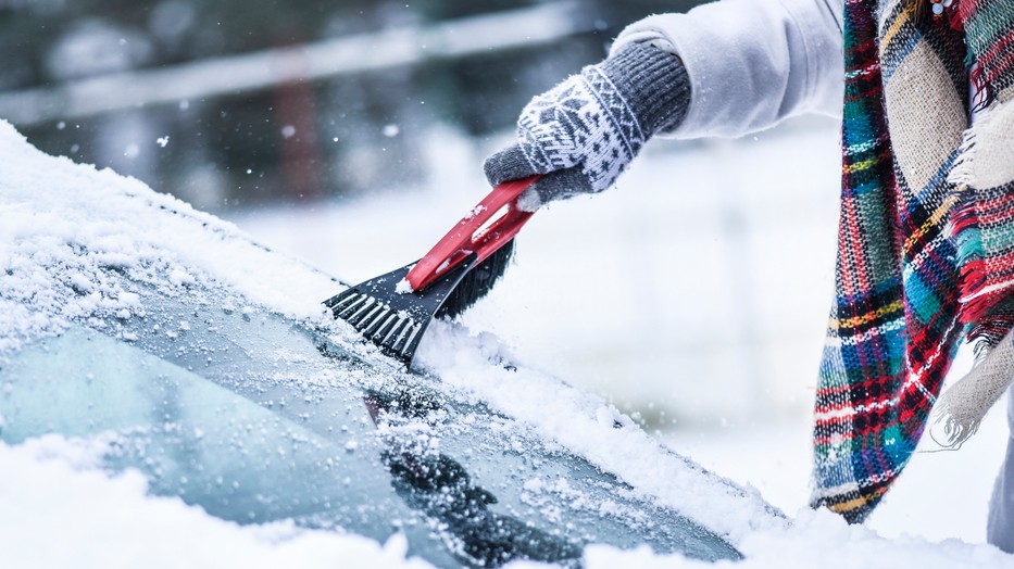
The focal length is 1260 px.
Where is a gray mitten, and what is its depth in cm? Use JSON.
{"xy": [593, 124], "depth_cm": 97.0}
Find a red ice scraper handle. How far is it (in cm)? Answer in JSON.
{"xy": [475, 234], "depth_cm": 94.7}
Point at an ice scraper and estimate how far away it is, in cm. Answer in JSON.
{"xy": [437, 276], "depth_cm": 92.8}
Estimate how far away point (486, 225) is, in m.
0.95
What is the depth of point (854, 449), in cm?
88.8
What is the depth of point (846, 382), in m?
0.89
